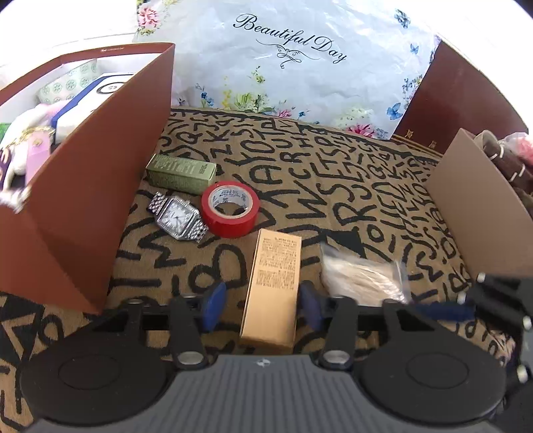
In the frame, the brown open box at x=83, y=187 relative to the silver watch is on the left.
Which way the brown open box at x=83, y=187 moves to reach the green box at x=182, y=173, left or right in the image: right.
Relative to the brown open box at x=83, y=187, the green box at x=182, y=173 in camera depth is farther.
The depth of the silver watch relative to the brown open box at x=83, y=187, from the camera's perspective: farther.
